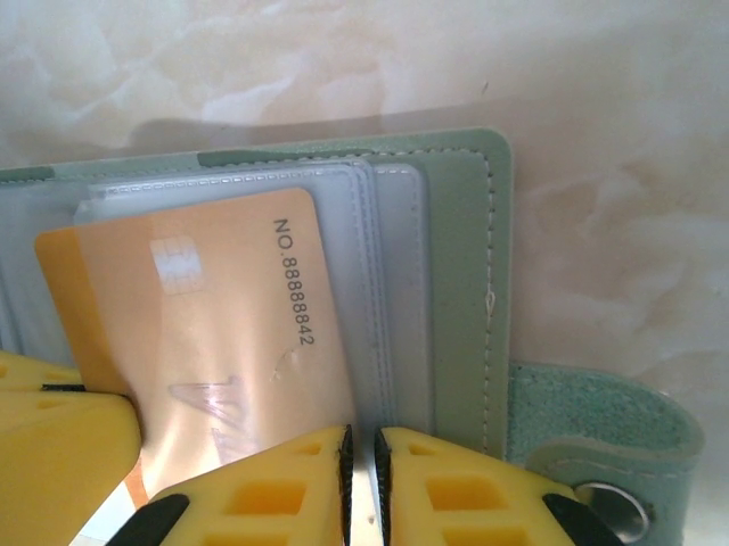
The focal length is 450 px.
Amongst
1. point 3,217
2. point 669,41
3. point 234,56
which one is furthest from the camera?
point 3,217

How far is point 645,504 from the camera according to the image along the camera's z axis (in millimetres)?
80

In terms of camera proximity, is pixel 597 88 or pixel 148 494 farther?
pixel 148 494

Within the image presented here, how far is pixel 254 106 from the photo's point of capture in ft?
0.278

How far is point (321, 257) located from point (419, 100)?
0.032 m

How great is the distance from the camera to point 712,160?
0.212 ft

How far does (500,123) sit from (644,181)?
0.93 inches

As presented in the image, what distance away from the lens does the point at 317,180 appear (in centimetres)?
7.8

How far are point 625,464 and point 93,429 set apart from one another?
0.098 m

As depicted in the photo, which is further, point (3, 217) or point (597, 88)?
point (3, 217)

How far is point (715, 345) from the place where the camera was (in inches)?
2.82

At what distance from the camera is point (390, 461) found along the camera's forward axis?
7.7 cm

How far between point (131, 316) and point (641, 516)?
4.10 inches

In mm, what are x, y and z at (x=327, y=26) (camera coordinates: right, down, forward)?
(-6, -43, 76)

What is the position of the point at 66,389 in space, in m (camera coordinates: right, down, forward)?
(-0.064, 0.024, 0.094)

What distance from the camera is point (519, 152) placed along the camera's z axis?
0.073m

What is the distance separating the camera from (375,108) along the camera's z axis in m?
0.078
